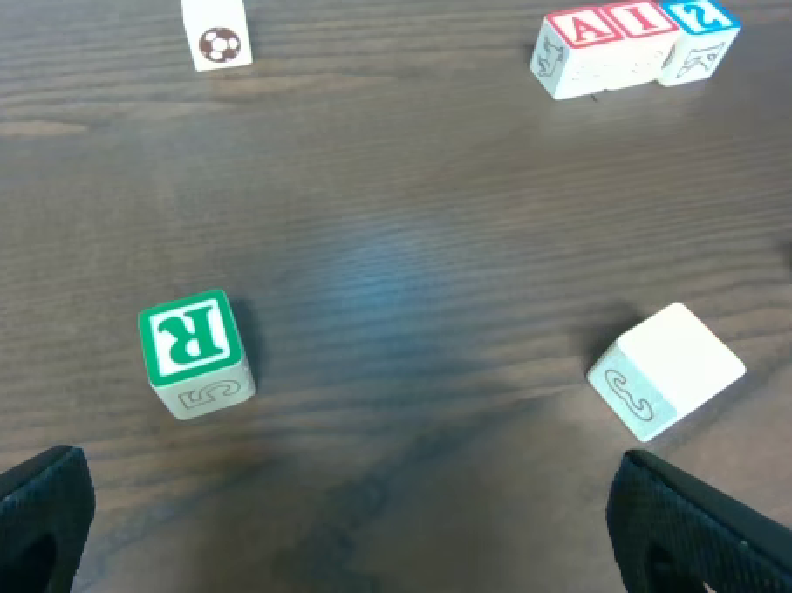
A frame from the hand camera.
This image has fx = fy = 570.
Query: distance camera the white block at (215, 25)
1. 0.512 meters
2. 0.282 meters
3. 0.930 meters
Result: 2
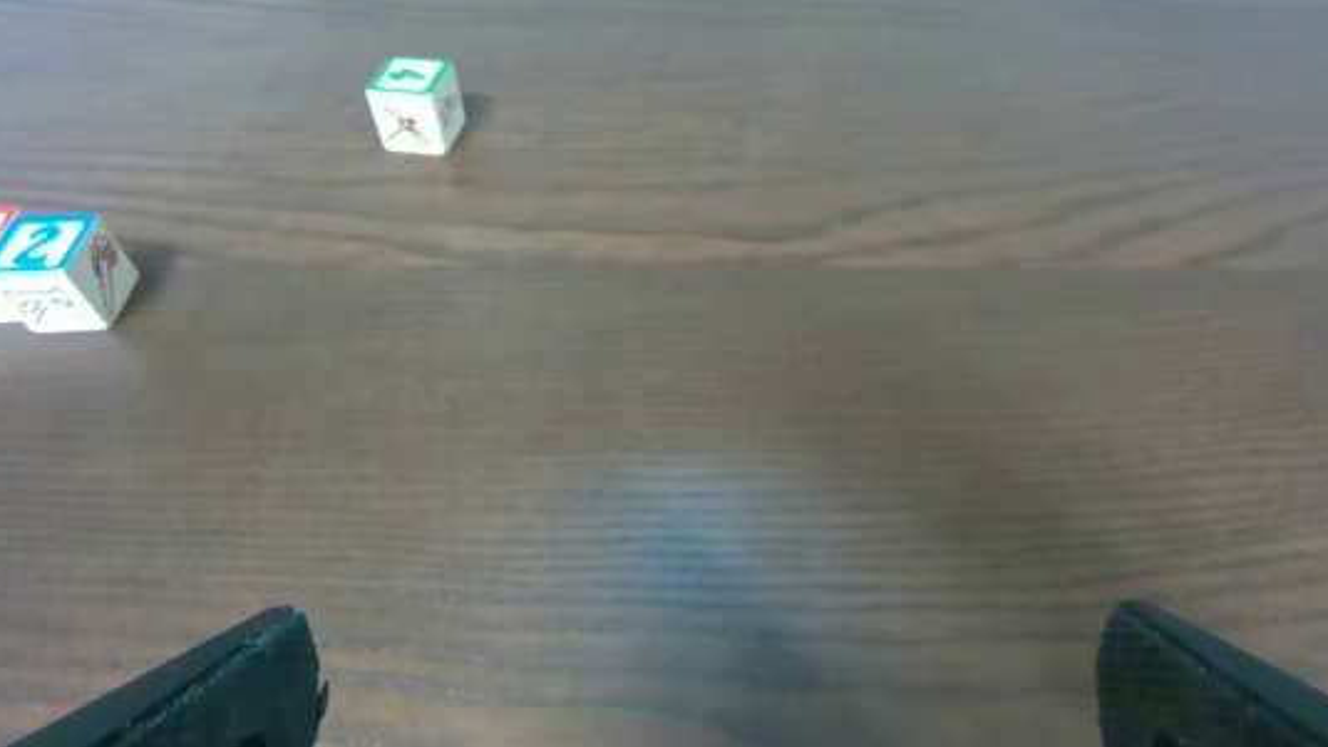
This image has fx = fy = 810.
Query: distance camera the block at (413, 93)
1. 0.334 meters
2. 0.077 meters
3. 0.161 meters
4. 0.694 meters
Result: 1
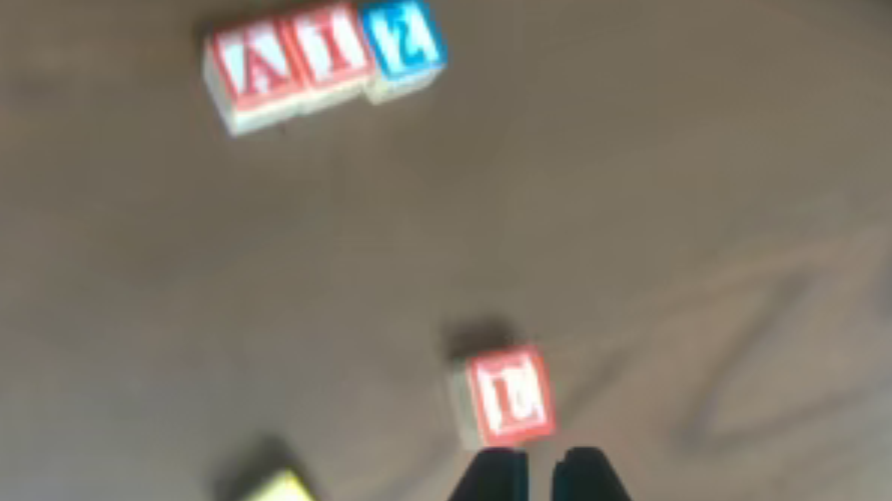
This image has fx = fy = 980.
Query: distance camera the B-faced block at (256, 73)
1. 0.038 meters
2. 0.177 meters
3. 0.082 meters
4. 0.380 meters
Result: 4
